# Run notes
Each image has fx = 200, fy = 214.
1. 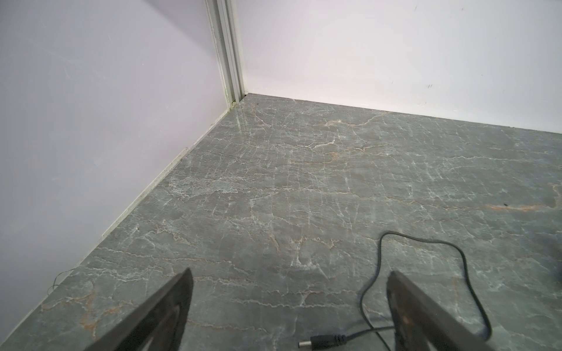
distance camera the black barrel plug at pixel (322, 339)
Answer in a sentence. It's 15.1 centimeters away.
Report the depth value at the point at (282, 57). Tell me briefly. Maybe 40.5 centimeters.
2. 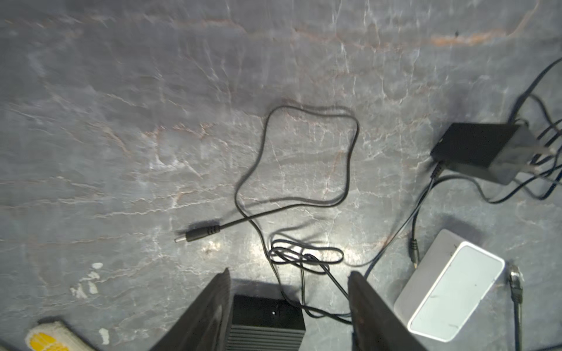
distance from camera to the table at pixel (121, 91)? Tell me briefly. 13.3 centimeters from the camera.
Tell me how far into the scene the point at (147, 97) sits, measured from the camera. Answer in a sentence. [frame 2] That's 13.7 centimeters.
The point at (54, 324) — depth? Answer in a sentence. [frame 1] It's about 16.3 centimeters away.
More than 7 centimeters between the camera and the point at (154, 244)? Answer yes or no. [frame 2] yes
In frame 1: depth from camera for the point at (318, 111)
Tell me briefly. About 39.1 centimeters from the camera.
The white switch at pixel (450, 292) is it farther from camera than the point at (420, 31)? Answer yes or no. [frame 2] yes
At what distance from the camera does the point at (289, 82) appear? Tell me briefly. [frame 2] Looks like 14.8 centimeters.
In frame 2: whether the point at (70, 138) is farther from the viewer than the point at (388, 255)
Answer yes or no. no
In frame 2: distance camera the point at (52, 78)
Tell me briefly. Maybe 12.6 centimeters.
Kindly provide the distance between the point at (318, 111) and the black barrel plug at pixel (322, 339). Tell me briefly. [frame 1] Just about 33.5 centimeters.
